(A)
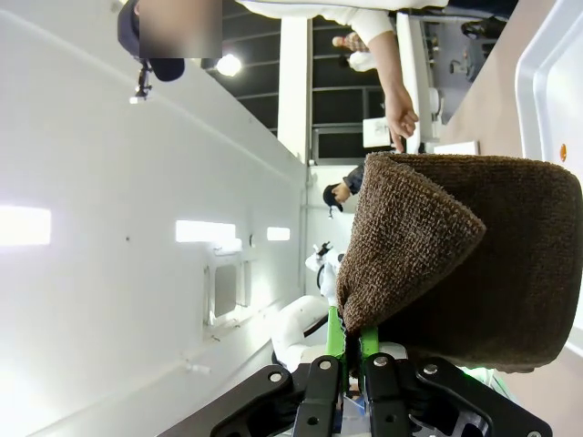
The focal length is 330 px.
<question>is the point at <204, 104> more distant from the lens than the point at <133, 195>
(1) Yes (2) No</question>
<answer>1</answer>
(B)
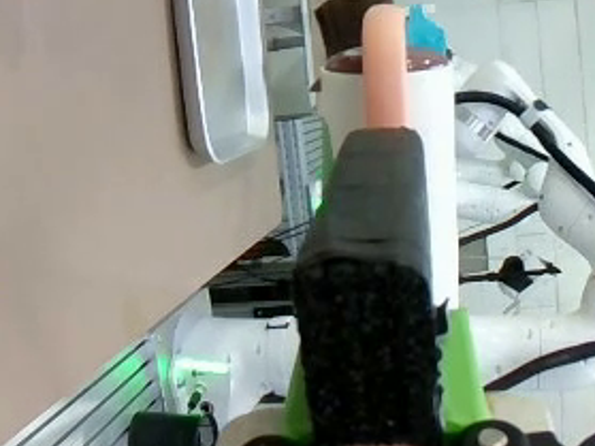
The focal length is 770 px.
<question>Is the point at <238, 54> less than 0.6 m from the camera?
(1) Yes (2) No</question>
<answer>2</answer>
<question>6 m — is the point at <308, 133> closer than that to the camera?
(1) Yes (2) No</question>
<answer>1</answer>
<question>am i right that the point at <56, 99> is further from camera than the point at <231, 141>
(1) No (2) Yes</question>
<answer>1</answer>
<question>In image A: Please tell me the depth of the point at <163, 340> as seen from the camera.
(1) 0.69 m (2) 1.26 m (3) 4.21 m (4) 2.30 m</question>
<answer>4</answer>
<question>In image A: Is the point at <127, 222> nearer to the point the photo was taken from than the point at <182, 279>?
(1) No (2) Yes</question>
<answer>2</answer>
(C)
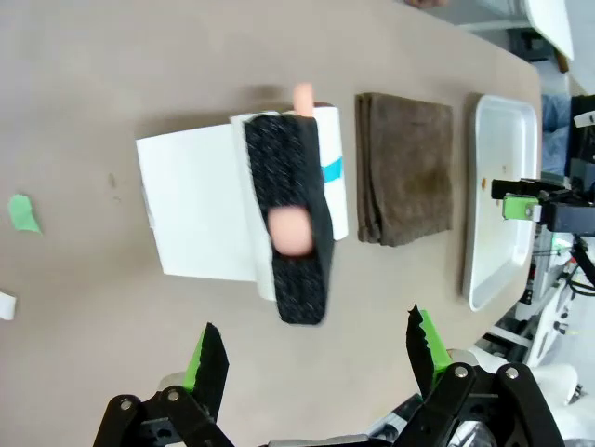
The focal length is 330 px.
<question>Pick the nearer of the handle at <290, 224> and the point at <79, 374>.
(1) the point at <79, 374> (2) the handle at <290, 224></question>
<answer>2</answer>
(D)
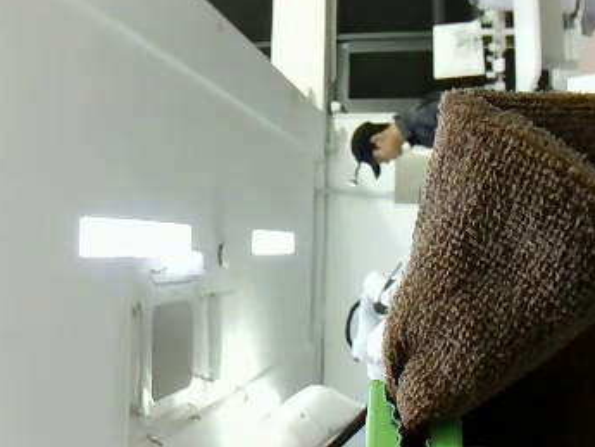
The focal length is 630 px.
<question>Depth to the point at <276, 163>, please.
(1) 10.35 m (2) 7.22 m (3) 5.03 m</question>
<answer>3</answer>
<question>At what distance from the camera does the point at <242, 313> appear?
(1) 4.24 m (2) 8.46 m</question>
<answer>1</answer>
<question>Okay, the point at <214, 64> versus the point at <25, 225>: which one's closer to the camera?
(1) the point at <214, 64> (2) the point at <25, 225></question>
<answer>2</answer>
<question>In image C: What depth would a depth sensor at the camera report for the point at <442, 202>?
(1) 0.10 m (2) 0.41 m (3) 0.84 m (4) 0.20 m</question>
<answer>2</answer>
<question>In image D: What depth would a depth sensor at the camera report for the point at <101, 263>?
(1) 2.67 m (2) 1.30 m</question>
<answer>1</answer>
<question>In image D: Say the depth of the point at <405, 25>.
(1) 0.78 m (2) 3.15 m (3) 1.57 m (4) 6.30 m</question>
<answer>4</answer>
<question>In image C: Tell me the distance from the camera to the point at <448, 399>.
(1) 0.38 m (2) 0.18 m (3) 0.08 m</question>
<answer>3</answer>
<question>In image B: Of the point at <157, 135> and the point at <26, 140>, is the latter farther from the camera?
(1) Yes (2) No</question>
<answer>2</answer>
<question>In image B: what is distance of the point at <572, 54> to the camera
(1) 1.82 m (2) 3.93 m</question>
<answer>2</answer>
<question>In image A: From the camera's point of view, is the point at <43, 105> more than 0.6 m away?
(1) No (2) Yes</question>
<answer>2</answer>
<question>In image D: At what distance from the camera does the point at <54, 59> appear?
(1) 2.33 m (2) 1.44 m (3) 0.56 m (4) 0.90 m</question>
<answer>1</answer>
